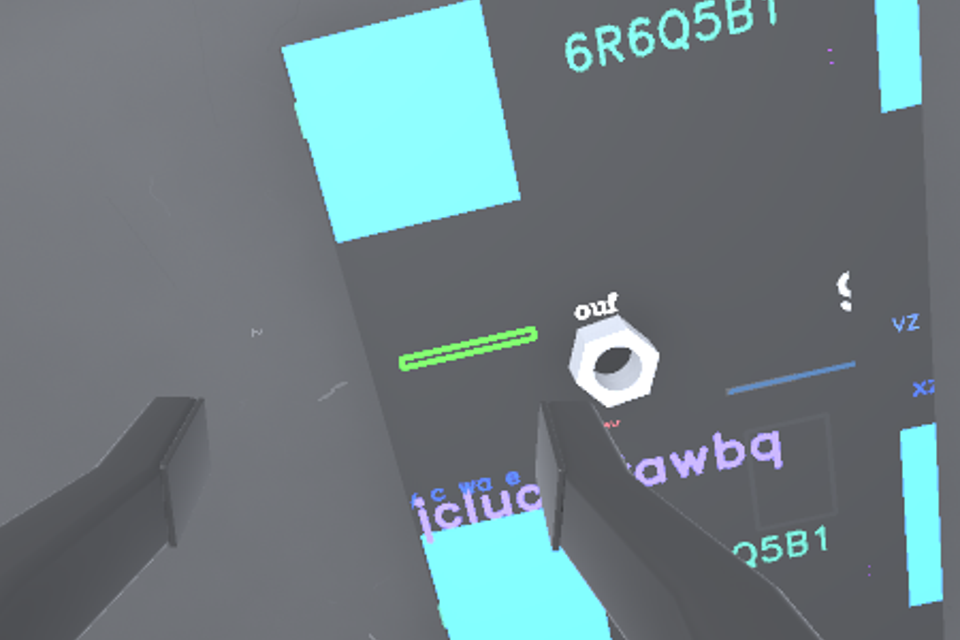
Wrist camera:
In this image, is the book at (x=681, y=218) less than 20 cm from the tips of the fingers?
Yes.
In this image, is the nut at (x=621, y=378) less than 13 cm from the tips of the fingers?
Yes.
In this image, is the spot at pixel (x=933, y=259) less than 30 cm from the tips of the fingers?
Yes.
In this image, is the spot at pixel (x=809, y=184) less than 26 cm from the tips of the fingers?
Yes.
